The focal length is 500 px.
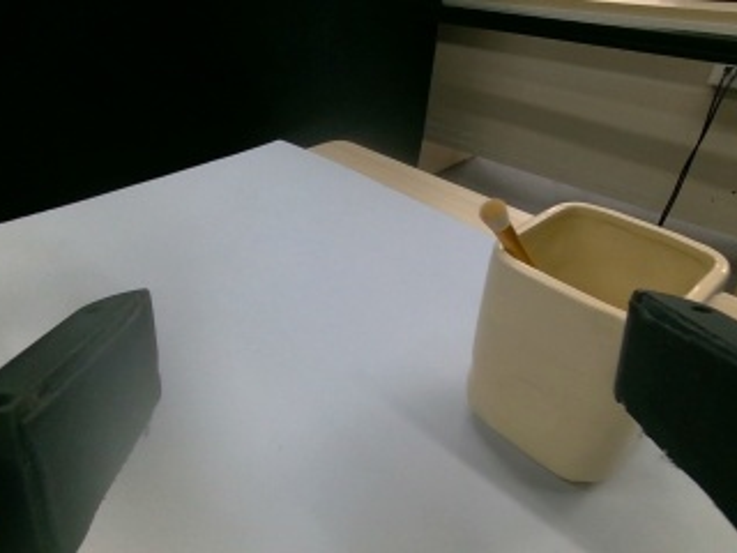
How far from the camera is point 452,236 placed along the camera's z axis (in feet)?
1.482

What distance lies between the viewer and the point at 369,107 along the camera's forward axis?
119.6 cm

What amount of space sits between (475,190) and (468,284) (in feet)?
5.370

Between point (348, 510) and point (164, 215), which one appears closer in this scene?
point (348, 510)

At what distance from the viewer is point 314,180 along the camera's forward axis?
1.780 ft

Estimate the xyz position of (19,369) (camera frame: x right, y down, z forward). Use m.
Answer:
(-0.042, 0.011, 0.058)

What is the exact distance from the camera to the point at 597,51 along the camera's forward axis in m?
1.290

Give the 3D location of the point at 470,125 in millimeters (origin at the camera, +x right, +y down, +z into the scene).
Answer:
(328, -487, 1625)

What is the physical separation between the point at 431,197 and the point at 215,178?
241 millimetres

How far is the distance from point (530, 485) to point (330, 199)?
1.091ft

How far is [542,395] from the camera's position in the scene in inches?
9.29

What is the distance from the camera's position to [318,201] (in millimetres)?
503

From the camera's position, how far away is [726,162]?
1215mm

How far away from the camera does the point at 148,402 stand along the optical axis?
81 millimetres

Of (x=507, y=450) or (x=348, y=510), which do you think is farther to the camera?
(x=507, y=450)

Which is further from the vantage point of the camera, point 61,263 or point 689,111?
point 689,111

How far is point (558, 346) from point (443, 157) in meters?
1.950

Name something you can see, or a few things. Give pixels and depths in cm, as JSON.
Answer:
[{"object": "thin wooden stick", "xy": [505, 233], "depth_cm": 22.5}, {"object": "cream square cup", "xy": [583, 337], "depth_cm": 20.7}]
